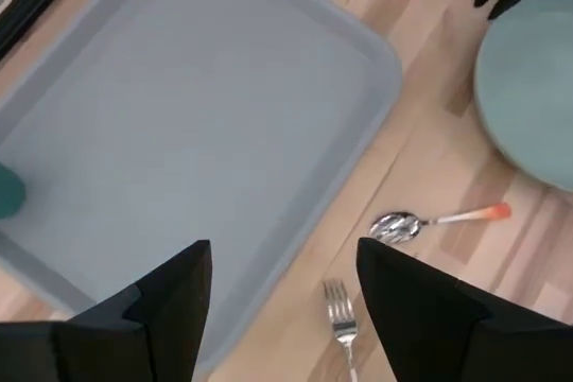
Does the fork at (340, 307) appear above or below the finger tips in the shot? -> Below
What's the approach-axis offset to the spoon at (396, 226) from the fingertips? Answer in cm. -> 25.7 cm
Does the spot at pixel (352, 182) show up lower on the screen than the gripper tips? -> No
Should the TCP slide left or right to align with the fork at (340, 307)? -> Right
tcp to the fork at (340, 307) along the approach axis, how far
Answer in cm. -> 21.6 cm
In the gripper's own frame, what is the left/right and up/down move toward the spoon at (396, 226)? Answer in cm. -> Right 15.2 cm; down 11.1 cm
